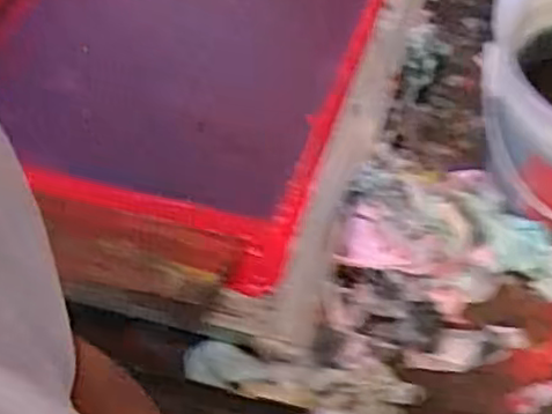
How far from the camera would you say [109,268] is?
2.141 ft

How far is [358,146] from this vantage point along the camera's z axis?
758mm

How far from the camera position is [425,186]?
68.2cm

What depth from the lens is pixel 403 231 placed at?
0.64 meters

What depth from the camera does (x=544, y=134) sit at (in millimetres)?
591

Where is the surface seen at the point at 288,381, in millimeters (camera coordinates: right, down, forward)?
(12, 144, 646)

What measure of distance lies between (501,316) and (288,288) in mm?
186

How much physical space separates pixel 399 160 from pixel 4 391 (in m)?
0.52

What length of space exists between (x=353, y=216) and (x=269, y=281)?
0.302 ft

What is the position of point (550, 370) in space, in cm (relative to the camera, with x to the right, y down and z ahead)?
(23.0, 13.7, 63.3)

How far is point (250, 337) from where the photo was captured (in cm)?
65.4

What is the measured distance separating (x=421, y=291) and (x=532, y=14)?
0.28 m

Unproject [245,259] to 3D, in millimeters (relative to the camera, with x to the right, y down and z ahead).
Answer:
(-25, 47, 690)

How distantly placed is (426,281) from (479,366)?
8.5 cm

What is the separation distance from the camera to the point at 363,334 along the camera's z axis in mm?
648

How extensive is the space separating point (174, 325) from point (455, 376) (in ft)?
0.79

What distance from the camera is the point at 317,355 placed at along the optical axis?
25.24 inches

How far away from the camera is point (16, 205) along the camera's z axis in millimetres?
298
